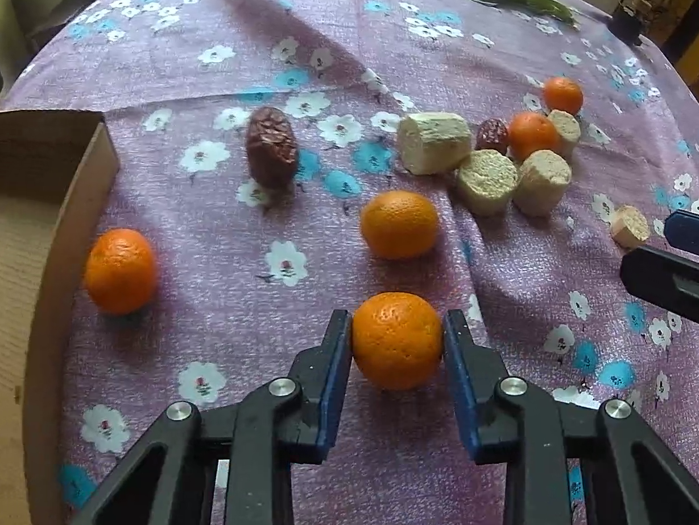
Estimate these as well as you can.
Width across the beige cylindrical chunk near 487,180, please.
1.2 inches

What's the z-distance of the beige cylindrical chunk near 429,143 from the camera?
6.4 inches

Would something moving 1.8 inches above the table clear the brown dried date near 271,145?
yep

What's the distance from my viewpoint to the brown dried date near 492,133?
7.5 inches

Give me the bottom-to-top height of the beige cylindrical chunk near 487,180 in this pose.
0.9 inches

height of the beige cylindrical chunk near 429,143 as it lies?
1.3 inches

